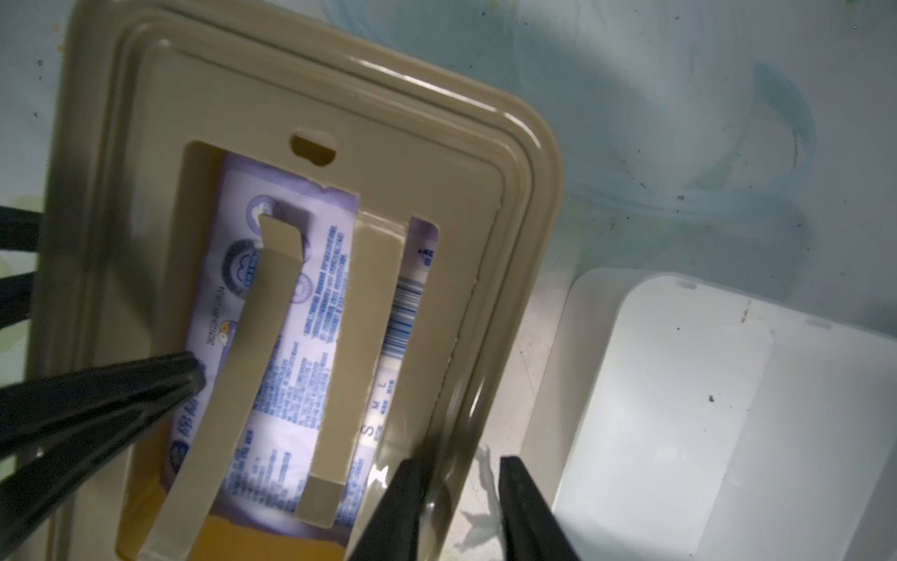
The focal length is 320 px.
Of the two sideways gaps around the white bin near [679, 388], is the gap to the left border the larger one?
Yes

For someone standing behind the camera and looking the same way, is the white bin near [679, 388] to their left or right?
Right

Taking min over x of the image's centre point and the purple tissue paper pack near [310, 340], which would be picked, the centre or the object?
The object

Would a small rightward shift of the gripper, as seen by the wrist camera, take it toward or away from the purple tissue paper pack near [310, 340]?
Away from

